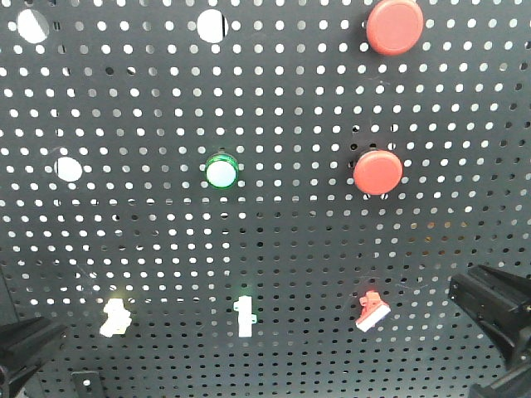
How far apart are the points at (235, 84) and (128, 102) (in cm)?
8.4
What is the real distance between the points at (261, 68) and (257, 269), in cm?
18.5
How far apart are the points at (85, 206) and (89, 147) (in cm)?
5.6
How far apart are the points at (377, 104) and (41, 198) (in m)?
0.296
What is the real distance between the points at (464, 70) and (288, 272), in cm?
22.9
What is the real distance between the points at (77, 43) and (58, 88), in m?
0.038
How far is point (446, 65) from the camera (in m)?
0.316
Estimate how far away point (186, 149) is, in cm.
33.5
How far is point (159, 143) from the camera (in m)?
0.330
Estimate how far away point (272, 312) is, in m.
0.416
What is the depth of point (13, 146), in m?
0.329
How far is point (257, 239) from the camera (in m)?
0.376
